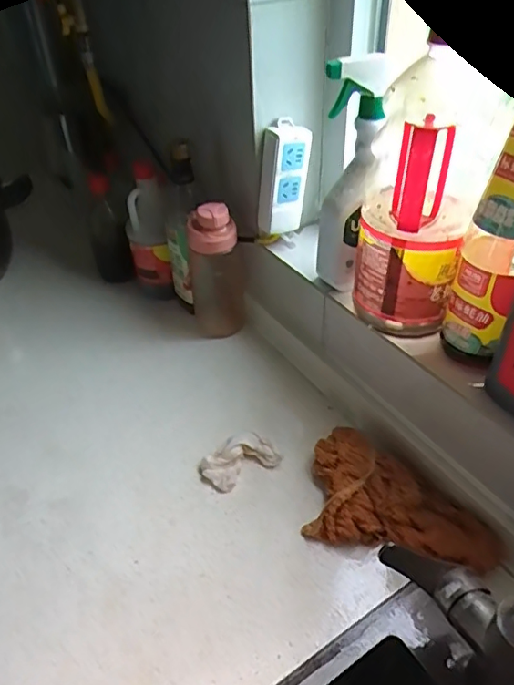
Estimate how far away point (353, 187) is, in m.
0.54
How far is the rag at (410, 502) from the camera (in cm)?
56.4
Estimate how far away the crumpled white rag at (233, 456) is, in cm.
61.9
